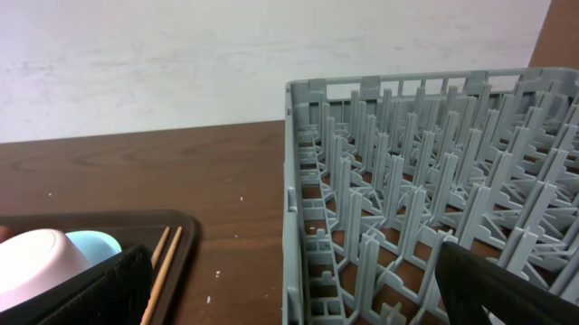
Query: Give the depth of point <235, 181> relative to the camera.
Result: 44 centimetres
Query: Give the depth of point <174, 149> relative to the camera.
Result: 54 centimetres
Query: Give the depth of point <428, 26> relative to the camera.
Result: 55 centimetres
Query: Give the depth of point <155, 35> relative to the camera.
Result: 53 centimetres
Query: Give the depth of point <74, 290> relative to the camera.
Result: 6 centimetres
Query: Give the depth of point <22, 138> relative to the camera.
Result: 61 centimetres
